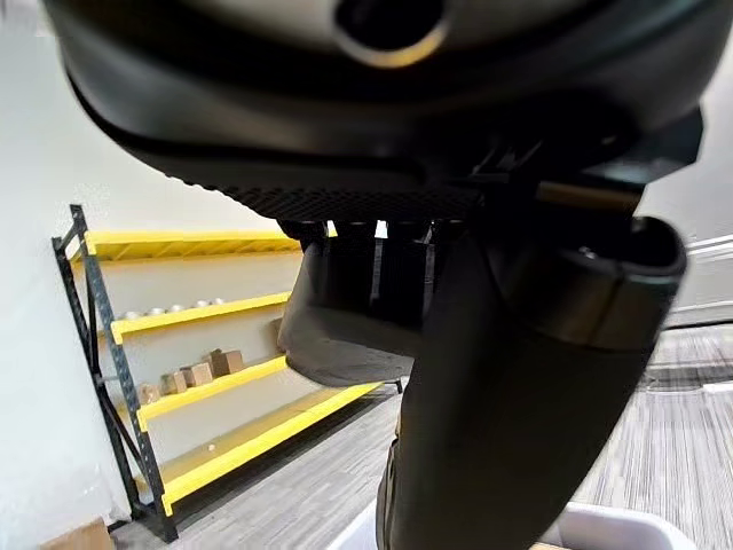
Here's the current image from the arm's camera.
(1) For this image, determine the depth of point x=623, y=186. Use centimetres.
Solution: roughly 6.5cm
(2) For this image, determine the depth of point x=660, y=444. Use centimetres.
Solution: roughly 122.9cm
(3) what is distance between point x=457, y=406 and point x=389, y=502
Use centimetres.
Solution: roughly 5.7cm
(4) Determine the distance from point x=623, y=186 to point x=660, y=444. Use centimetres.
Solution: roughly 159.1cm
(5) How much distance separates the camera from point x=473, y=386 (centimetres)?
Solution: roughly 7.4cm
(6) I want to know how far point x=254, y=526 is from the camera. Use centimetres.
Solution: roughly 129.9cm
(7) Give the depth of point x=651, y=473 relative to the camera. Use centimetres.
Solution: roughly 109.6cm
